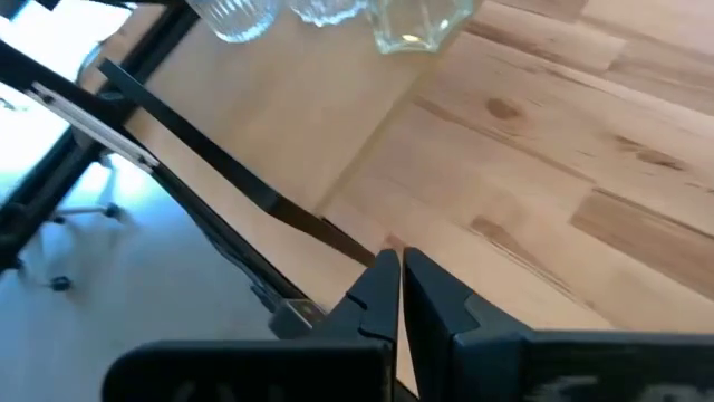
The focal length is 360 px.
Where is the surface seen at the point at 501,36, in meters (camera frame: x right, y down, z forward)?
(0.140, -0.168, 0.367)

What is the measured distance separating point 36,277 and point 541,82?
2.235 m

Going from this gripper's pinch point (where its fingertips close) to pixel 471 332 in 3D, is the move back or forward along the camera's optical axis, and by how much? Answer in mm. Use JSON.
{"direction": "back", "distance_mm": 50}

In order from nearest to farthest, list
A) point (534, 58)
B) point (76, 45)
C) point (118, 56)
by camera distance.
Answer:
point (534, 58), point (118, 56), point (76, 45)

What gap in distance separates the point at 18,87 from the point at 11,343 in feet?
6.062

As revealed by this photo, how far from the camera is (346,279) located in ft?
1.122

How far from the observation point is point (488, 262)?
301 mm

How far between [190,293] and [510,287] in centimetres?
135.8

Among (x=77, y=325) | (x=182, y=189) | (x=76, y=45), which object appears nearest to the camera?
(x=182, y=189)

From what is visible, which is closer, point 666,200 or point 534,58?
point 666,200

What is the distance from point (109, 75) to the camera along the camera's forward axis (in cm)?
24.9

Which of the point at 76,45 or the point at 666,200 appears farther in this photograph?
the point at 76,45

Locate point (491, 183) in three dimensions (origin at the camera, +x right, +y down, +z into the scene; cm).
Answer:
(11.3, -1.5, 32.2)

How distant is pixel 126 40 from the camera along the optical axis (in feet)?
1.856

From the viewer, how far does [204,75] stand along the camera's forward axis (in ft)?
0.891

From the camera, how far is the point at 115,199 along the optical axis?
1680 mm

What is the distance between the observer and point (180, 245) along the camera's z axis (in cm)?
145.9

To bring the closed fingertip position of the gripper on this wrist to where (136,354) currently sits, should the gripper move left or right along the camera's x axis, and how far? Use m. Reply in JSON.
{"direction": "left", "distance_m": 0.033}

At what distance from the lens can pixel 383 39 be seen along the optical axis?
0.227m

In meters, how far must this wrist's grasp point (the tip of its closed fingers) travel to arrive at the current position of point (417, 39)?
0.161

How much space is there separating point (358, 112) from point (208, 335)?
4.324 ft

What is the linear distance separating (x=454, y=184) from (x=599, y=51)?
180 mm

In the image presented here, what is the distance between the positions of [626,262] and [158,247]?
162.2 centimetres

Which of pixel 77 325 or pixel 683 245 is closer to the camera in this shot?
pixel 683 245

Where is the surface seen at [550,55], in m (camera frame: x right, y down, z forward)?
(0.178, -0.139, 0.343)

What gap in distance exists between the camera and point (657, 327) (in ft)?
0.822

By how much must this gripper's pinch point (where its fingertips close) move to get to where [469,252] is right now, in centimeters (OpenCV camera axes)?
(7.9, 2.6, 20.0)
